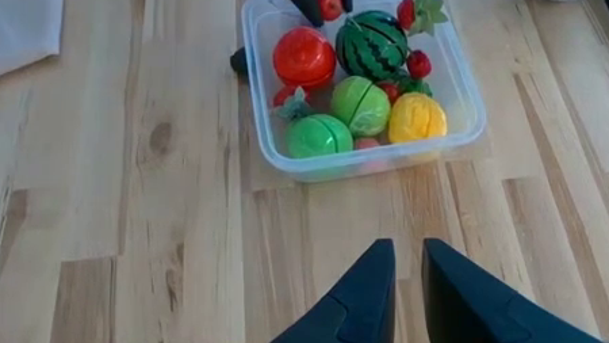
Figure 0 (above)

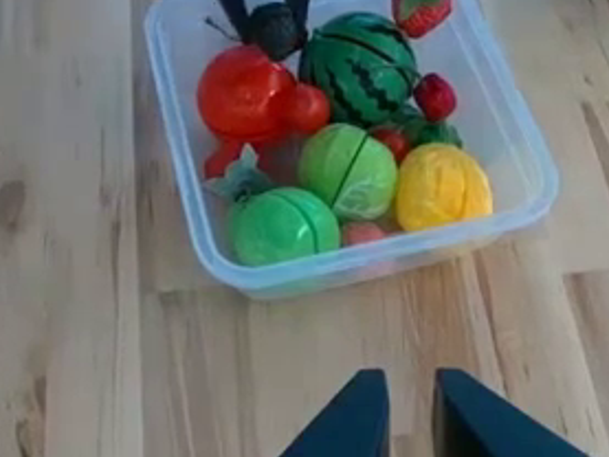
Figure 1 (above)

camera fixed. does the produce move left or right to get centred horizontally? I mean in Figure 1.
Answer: left
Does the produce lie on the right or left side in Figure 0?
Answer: right
